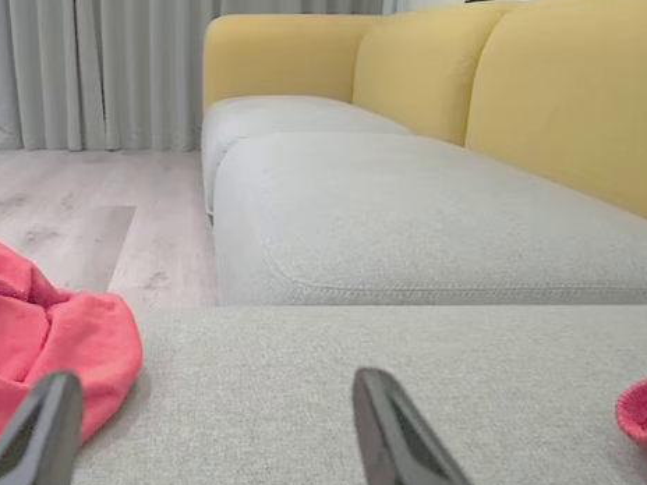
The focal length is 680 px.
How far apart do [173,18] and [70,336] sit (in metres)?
3.61

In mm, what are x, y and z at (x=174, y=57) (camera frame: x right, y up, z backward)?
(-794, 978, -3707)

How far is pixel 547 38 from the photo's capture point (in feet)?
4.77

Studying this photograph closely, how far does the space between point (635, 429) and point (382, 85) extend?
229.3 centimetres

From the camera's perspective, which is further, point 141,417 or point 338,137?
point 338,137

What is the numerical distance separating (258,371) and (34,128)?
366.7cm

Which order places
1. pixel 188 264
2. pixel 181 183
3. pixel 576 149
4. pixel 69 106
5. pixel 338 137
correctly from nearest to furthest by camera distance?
pixel 576 149 → pixel 338 137 → pixel 188 264 → pixel 181 183 → pixel 69 106

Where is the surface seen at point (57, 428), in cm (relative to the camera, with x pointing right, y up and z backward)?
(-3.5, -2.5, -8.5)

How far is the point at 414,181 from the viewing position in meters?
1.07

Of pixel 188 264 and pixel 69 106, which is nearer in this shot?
pixel 188 264

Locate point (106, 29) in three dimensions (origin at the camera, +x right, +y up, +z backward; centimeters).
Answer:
(-113.3, 111.0, -360.2)

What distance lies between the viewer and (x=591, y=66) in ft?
4.20

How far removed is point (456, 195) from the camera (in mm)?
984

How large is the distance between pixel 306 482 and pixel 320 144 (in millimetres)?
1201

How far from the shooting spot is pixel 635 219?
39.05 inches

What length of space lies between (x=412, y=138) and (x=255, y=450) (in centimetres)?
143.2

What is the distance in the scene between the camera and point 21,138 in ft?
11.94

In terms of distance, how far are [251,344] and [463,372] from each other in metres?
0.13

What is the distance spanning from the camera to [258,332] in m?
0.45

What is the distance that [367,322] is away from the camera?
482mm

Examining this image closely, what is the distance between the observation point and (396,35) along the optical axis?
2418 mm

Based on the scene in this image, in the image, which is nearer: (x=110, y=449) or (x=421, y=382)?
(x=110, y=449)

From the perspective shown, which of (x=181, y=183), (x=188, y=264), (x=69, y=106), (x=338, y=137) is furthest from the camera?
(x=69, y=106)
